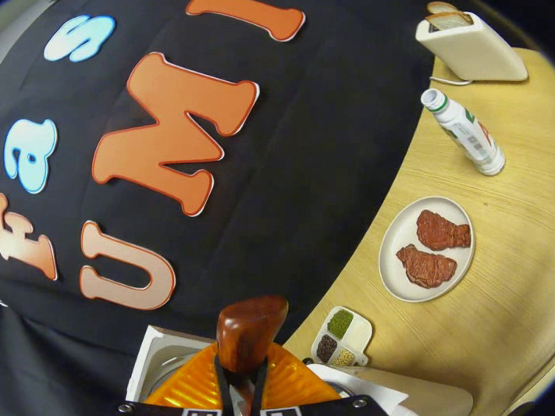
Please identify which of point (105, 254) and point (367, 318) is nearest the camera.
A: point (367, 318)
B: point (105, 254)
A
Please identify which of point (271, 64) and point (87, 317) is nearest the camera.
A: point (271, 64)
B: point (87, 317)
A
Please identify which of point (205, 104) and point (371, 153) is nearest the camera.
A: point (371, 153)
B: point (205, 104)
B
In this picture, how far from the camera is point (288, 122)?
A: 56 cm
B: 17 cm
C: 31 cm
A
